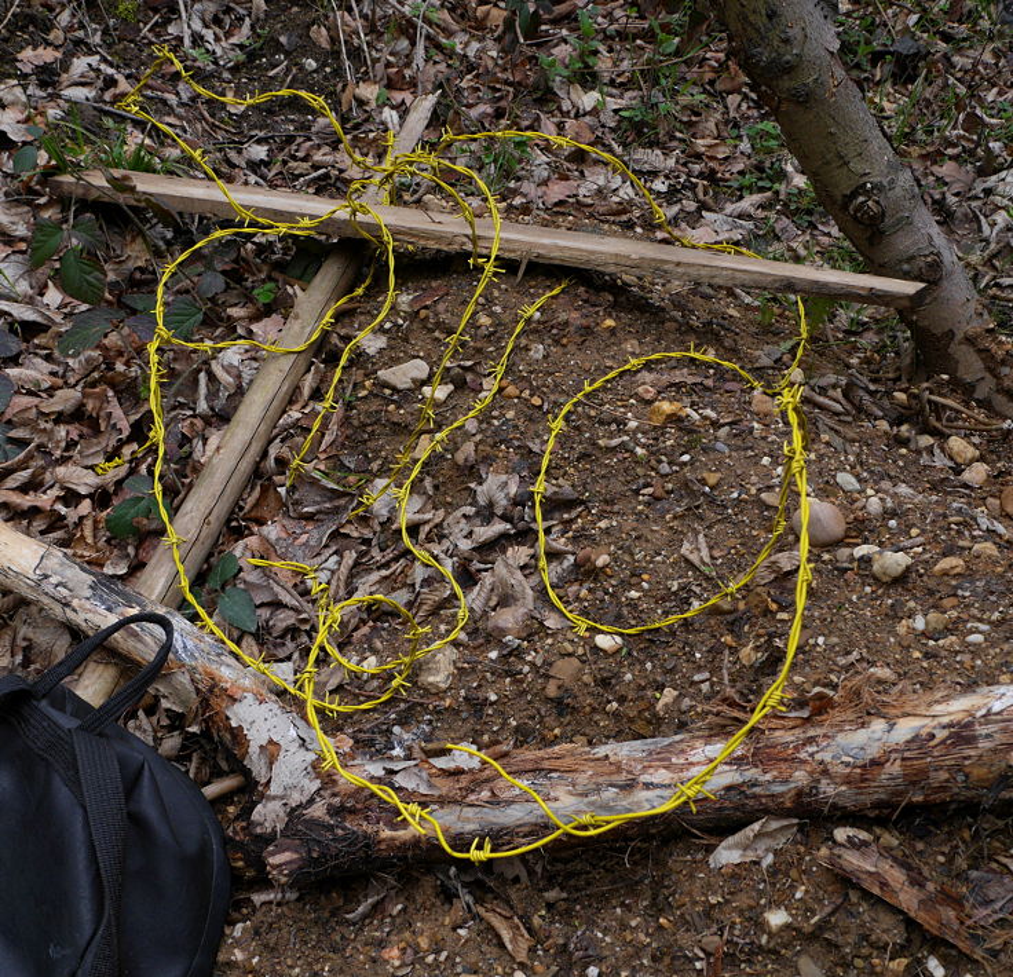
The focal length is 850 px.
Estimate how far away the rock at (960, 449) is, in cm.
271.5
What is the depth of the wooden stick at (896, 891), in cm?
170.3
